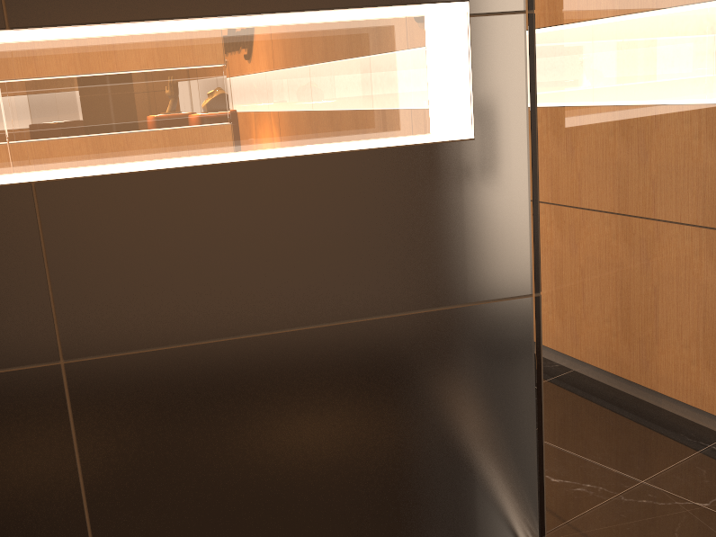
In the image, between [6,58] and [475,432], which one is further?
[475,432]

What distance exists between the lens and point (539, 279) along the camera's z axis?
100 inches

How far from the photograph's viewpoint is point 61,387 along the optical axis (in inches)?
89.6

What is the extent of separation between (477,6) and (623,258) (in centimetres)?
85

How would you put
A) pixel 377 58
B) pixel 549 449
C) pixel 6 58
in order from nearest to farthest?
pixel 6 58 → pixel 377 58 → pixel 549 449

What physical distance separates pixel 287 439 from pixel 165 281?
2.06 feet

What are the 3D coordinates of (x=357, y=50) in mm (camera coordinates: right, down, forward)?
(-2, -628, 2303)

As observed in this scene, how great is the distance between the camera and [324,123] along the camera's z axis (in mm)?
2319

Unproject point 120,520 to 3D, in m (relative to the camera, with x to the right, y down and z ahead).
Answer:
(-0.72, 0.76, 2.40)

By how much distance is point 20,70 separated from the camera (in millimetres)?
2088

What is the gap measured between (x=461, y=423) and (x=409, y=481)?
26 centimetres

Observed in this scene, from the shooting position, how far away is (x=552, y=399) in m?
2.58

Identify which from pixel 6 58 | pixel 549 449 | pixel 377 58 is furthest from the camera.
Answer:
pixel 549 449

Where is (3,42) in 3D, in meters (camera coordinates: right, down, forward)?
(-0.93, -0.59, 2.07)

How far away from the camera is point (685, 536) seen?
2.14 m

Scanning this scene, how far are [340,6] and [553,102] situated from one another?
68 cm

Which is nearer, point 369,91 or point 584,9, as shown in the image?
point 584,9

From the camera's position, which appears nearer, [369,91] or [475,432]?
[369,91]

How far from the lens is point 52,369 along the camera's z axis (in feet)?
7.41

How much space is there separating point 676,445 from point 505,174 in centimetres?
92

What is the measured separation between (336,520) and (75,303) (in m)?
1.08

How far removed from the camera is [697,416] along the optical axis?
204 cm

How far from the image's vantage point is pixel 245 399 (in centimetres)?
242
